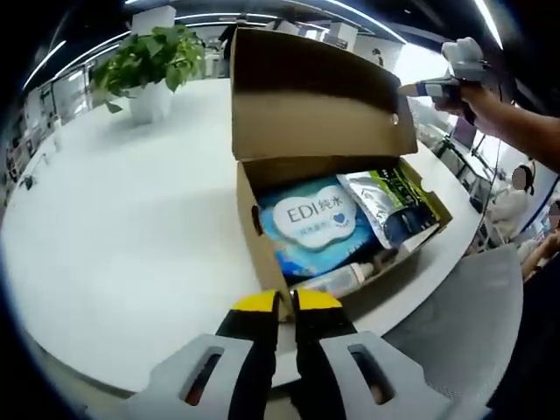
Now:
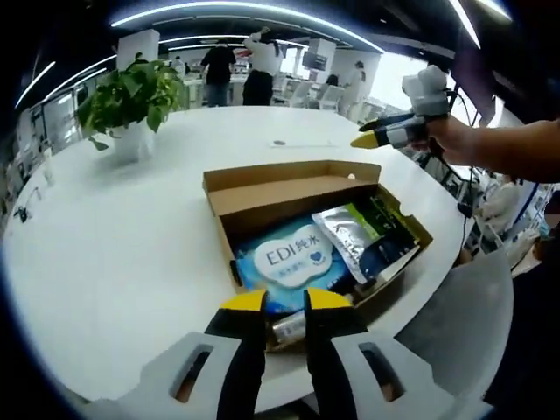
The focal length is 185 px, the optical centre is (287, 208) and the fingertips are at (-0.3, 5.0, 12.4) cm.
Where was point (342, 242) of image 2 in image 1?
[367, 205]
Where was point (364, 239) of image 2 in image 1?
[388, 206]
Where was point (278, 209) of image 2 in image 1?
[303, 165]
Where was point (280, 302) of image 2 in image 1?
[299, 263]
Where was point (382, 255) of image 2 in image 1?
[405, 225]
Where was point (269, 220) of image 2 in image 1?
[293, 175]
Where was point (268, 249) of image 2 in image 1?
[289, 206]
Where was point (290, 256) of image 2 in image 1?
[312, 215]
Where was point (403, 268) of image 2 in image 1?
[424, 242]
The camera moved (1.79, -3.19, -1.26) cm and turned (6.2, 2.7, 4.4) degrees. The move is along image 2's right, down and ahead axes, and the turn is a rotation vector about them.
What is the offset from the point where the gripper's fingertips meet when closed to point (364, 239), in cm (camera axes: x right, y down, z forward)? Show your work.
Match in image 1: (388, 206)
Lens distortion: too large to triangulate
Depth ≈ 24.1 cm
Right of the camera ≈ 10.8 cm
Down from the camera ≈ 4.3 cm
Offset = (right, down, depth) − fingertips = (10.8, 4.3, 24.1) − (-0.3, 5.0, 12.4) = (11.1, -0.7, 11.7) cm
Is that point where the fingertips would close? no
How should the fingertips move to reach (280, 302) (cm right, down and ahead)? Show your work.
Match in image 1: (299, 263)
Lens distortion: too large to triangulate
Depth ≈ 20.1 cm
Right of the camera ≈ -0.8 cm
Down from the camera ≈ 11.2 cm
Offset = (right, down, depth) − fingertips = (-0.8, 11.2, 20.1) − (-0.3, 5.0, 12.4) = (-0.5, 6.2, 7.7) cm
Is that point where the fingertips would close? no
